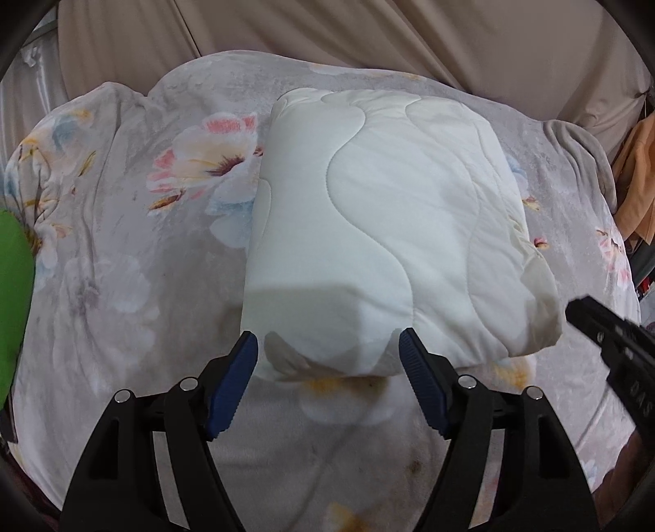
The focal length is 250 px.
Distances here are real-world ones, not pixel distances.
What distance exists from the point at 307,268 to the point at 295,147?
9.3cm

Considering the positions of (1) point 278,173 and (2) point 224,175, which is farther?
(2) point 224,175

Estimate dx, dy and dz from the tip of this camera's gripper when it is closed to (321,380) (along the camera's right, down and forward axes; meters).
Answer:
(-0.004, 0.061, 0.067)

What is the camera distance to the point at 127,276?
225 mm

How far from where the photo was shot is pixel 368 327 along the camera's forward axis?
12.6cm

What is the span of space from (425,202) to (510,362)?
0.213 metres

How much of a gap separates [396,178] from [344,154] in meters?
0.037

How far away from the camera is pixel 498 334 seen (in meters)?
0.123

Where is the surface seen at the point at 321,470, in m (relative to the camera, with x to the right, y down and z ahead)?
(-0.005, 0.167, 0.157)

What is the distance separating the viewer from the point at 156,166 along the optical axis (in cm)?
31.1

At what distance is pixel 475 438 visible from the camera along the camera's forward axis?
0.047m

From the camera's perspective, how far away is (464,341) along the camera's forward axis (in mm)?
126

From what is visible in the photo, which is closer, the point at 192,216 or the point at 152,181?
the point at 192,216

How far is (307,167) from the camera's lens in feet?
0.502

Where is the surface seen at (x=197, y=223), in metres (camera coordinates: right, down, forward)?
(-0.153, -0.051, 0.266)

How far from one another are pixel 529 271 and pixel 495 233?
0.128 feet

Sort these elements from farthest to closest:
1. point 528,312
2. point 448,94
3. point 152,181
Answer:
point 448,94 → point 152,181 → point 528,312

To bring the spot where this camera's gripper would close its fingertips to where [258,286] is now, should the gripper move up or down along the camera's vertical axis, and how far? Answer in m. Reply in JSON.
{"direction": "up", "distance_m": 0.024}

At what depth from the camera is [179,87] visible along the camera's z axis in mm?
347

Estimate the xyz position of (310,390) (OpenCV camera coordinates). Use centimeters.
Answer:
(-1.3, 10.3, 19.2)

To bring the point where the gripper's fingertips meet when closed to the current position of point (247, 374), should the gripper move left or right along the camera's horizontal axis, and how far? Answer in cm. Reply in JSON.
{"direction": "left", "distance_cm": 3.3}

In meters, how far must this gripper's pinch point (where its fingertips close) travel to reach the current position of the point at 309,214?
0.066

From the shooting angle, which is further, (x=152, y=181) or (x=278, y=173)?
(x=152, y=181)

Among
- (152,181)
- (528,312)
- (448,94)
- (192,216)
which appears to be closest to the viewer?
(528,312)

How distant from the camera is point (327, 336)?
4.99 inches

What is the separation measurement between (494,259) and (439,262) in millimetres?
44

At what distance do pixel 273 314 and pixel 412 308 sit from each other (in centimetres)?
7.3
